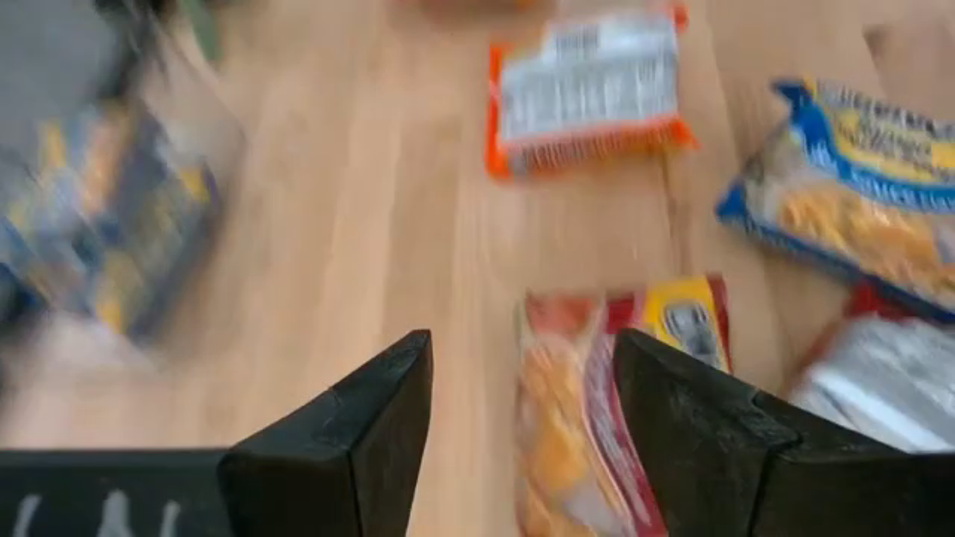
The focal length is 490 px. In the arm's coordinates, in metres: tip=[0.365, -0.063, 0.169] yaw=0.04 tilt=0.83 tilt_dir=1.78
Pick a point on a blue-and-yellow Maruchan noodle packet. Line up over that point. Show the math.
Blue-and-yellow Maruchan noodle packet: at (840, 194)
Spot straight below the gripper: (556, 441)
Offset right in the image ≈ 0.158 m
Offset up in the image ≈ 0.118 m
Image right, in the arm's axes = (cos(yaw), sin(yaw)) = (cos(0.04), sin(0.04)) = (0.999, 0.040)
Image up, in the arm's axes = (-sin(yaw), cos(yaw)) = (-0.040, 0.999)
Move = offset right · image right + offset up · image up = 0.158 · (0.999, 0.040) + 0.118 · (-0.040, 0.999) = (0.153, 0.124) m
New position = tip + move = (0.365, -0.063) + (0.153, 0.124) = (0.518, 0.061) m
Length of the move = √(0.153² + 0.124²) = 0.197 m
Lined up to begin with (within 0.02 m)? 0.197 ≥ 0.02, so no
